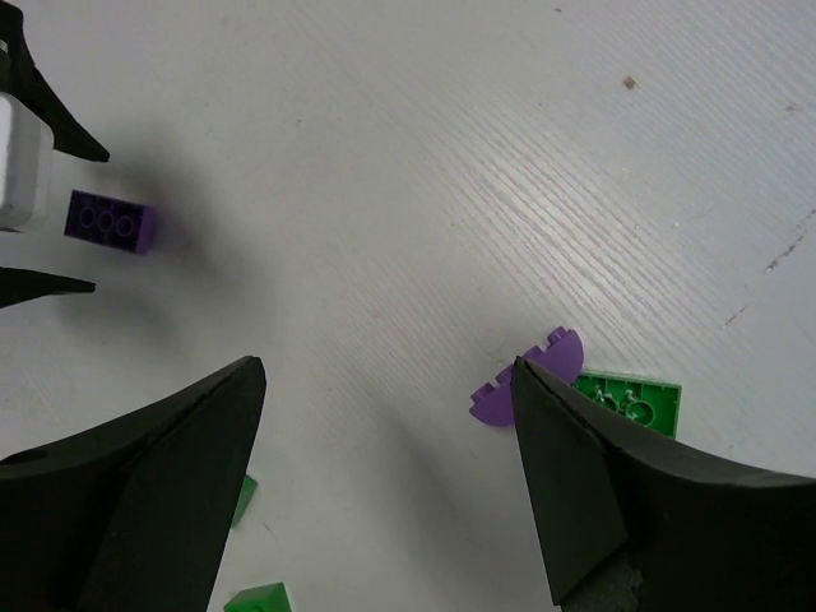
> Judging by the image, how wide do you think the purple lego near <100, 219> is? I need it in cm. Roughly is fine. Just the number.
3
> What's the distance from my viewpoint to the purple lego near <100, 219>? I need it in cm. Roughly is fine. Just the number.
32
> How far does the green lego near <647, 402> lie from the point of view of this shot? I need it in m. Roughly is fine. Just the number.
0.23
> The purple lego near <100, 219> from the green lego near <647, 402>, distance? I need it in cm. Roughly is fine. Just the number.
34
